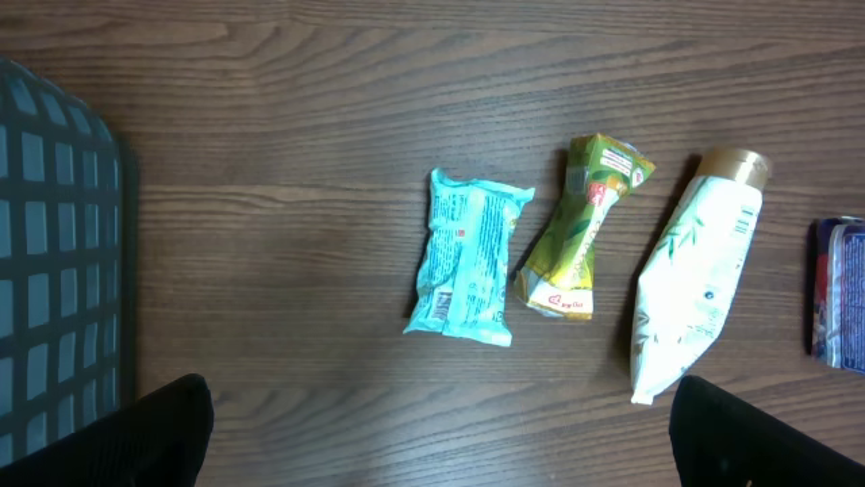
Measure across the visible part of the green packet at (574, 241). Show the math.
True span ~ 13.0 cm
Edge pixels: (545, 312), (618, 141)
Span in pixels = sqrt((618 - 545)**2 + (312 - 141)**2) = 186 px
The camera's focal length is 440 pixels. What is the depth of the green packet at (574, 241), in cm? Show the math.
Depth = focal length * true span / span in pixels = 440 * 13.0 / 186 = 30.8 cm
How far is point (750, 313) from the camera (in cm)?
37.6
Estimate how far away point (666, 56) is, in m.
0.36
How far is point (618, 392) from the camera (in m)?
0.37
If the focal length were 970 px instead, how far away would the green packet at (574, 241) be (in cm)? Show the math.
Depth = focal length * true span / span in pixels = 970 * 13.0 / 186 = 67.8 cm
